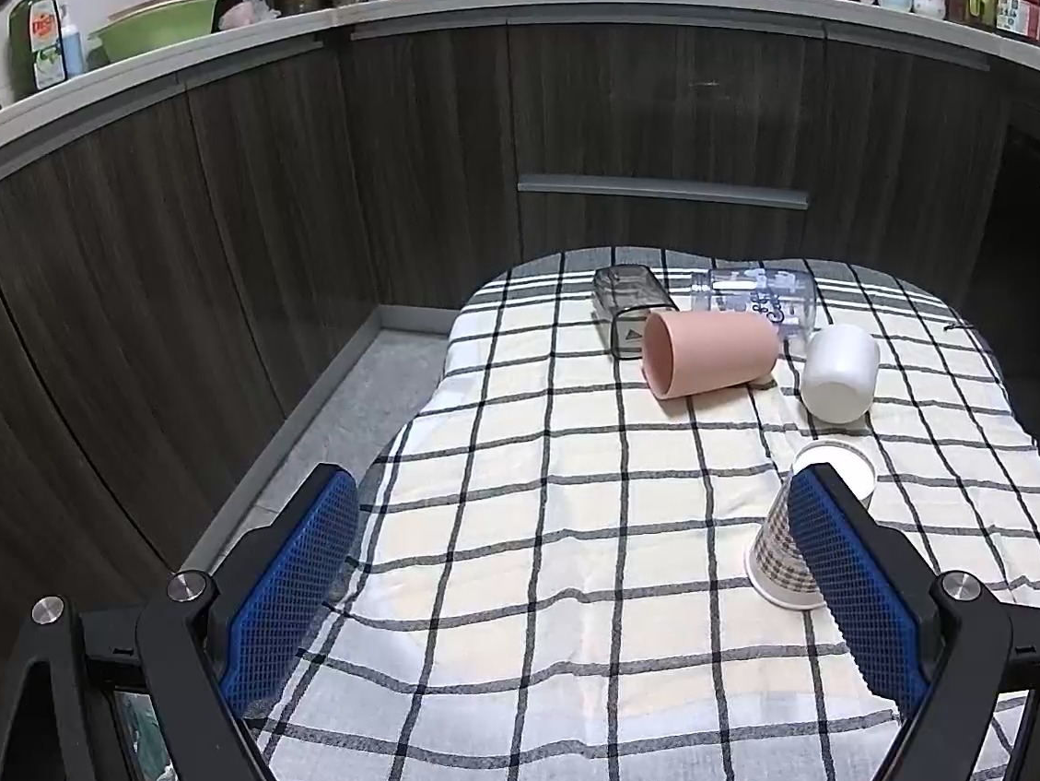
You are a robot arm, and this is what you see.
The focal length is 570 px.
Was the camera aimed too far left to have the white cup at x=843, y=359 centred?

yes

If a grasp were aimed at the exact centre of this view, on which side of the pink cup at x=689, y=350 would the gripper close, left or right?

left

